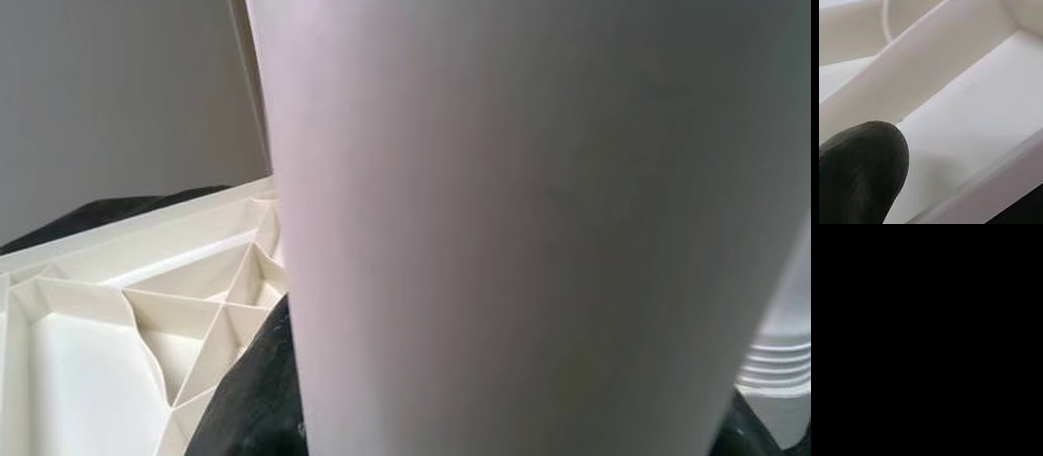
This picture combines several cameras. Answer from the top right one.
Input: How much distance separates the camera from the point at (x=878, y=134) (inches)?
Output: 4 in from the camera.
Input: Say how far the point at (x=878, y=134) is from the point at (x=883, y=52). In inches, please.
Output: The distance is about 2 in.
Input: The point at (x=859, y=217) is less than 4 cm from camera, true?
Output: No
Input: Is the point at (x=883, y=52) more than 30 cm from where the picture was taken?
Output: No
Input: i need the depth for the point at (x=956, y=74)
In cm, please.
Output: The point at (x=956, y=74) sits about 15 cm away.
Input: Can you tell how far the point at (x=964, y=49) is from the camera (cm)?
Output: The depth is 15 cm.
